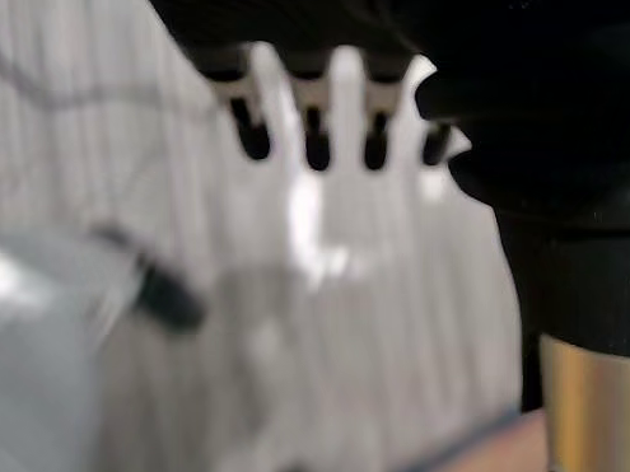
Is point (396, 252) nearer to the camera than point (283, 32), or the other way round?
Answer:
Point (283, 32).
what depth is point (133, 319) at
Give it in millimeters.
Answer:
~538 mm.
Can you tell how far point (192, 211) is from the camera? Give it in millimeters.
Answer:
~586 mm.
